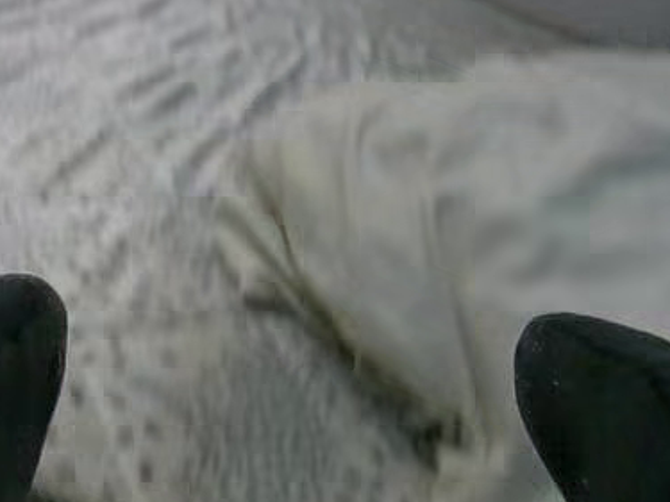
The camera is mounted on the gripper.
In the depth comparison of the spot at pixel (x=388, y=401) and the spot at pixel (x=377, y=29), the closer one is the spot at pixel (x=388, y=401).
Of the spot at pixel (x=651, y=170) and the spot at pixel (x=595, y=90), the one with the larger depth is the spot at pixel (x=595, y=90).
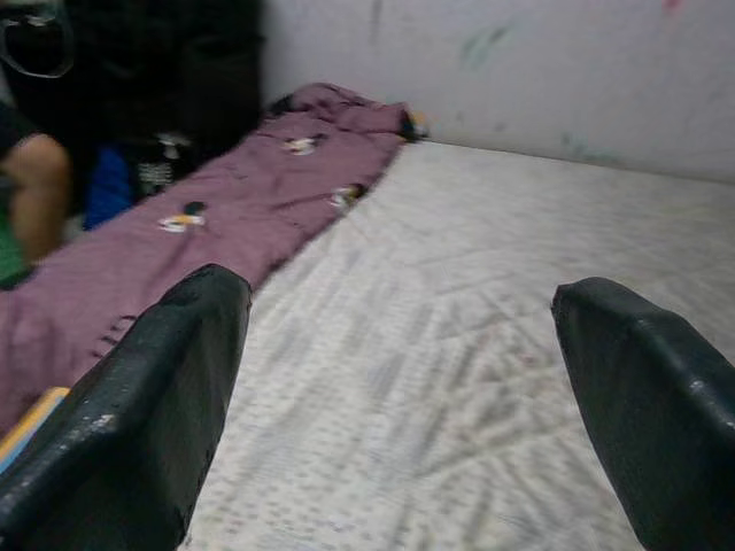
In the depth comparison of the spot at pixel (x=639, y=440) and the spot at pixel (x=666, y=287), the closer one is the spot at pixel (x=639, y=440).
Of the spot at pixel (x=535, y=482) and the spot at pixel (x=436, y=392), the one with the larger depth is the spot at pixel (x=436, y=392).
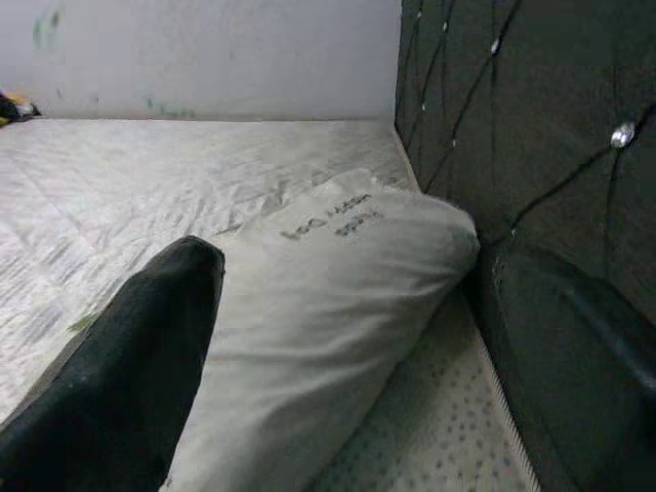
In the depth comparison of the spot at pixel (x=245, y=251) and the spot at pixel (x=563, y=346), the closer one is the spot at pixel (x=563, y=346).
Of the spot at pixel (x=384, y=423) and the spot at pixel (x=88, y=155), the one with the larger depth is the spot at pixel (x=88, y=155).
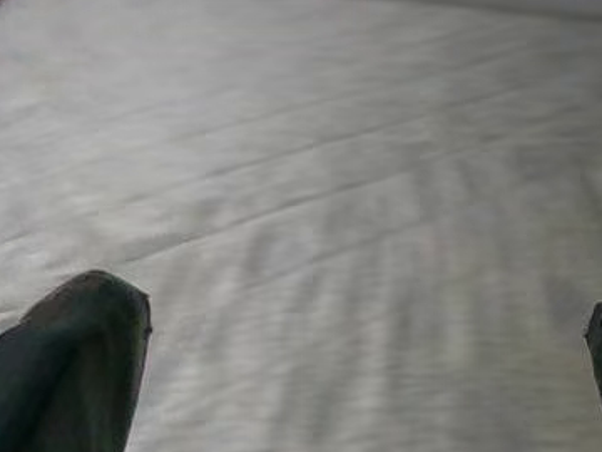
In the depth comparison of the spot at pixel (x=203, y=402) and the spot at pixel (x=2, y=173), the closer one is the spot at pixel (x=203, y=402).
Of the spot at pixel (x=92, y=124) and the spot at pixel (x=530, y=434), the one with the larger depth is the spot at pixel (x=92, y=124).
